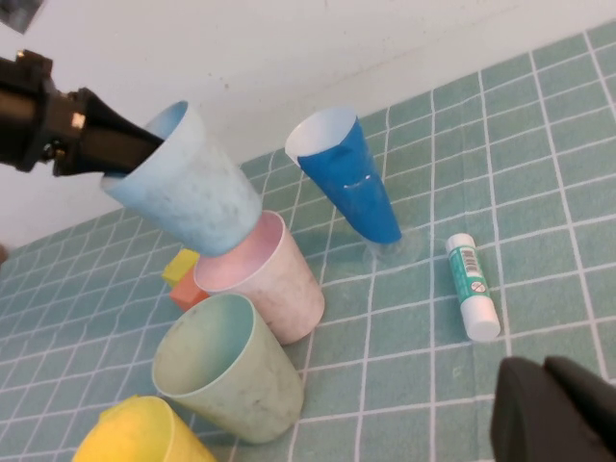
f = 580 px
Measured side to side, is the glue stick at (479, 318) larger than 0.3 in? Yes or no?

Yes

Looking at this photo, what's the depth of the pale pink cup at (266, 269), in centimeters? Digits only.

39.9

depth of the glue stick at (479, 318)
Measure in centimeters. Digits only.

36.2

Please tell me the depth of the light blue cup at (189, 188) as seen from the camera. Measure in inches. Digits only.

13.9

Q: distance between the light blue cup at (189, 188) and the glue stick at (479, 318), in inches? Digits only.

7.7

